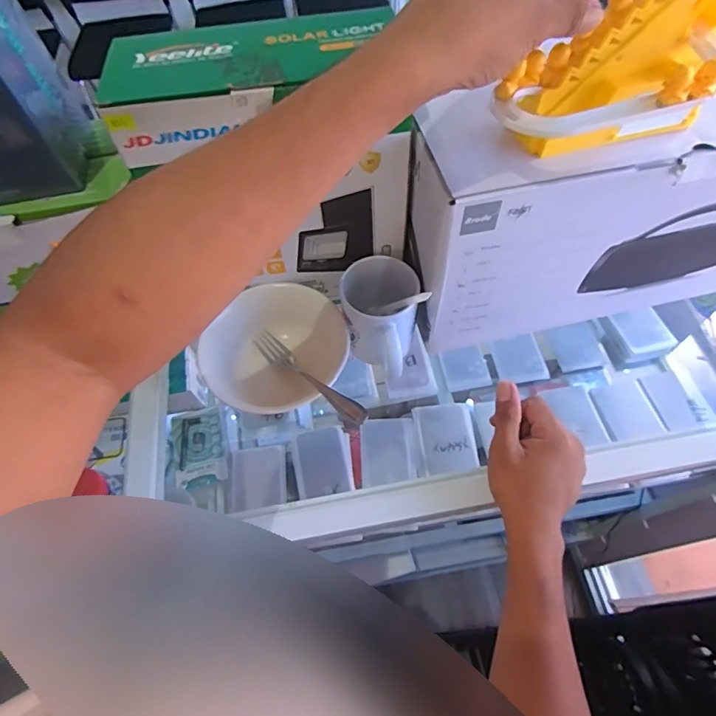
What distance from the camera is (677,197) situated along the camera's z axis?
37.9 cm

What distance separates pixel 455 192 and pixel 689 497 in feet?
2.541

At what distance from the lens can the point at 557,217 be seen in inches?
14.70

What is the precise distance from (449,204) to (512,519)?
275 mm

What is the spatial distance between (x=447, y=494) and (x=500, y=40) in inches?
14.36

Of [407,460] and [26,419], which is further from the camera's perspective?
[407,460]

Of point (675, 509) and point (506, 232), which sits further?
point (675, 509)

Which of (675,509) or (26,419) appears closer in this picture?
(26,419)

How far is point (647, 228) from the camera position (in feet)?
1.334

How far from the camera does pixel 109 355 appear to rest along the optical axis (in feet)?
0.794

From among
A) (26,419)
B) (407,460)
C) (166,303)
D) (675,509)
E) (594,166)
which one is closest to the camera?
(26,419)

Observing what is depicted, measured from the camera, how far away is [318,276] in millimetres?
515

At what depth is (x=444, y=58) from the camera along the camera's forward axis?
239 millimetres

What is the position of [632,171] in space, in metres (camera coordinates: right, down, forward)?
(0.211, -0.143, 0.347)

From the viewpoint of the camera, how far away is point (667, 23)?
0.302 m

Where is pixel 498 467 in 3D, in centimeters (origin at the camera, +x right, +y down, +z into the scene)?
(12.6, 9.8, 40.6)

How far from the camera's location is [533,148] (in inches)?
13.83

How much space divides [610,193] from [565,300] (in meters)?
0.143

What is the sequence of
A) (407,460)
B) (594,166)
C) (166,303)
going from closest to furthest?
(166,303), (594,166), (407,460)

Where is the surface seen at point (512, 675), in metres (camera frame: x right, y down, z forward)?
(0.129, 0.263, 0.377)

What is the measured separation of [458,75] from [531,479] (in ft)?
1.027

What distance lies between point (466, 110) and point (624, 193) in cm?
14.7

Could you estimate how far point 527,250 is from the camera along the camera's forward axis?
0.401 m
